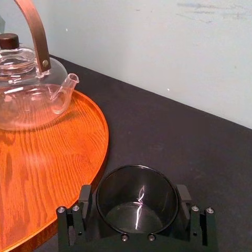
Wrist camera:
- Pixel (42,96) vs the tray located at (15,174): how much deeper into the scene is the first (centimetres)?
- Pixel (42,96) is 4.1 centimetres farther back.
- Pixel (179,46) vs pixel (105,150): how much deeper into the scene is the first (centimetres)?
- Pixel (179,46) is 8.9 centimetres farther back.
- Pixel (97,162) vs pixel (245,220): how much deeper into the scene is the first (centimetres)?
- Pixel (97,162) is 5.3 centimetres farther back.
